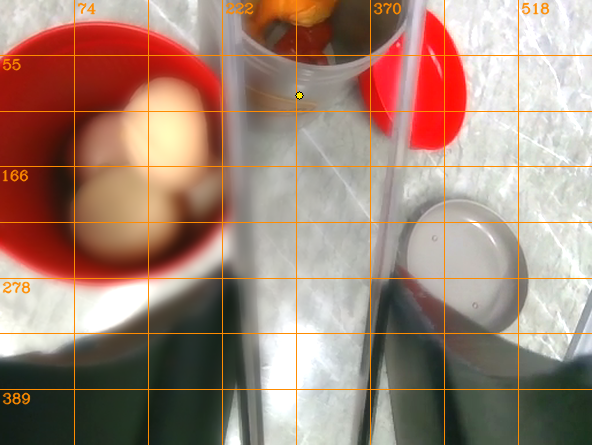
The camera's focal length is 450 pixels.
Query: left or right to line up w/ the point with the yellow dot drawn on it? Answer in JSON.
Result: {"answer": "left"}
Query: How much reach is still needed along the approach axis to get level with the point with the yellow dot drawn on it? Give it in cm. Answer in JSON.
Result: {"answer_cm": 11.3}
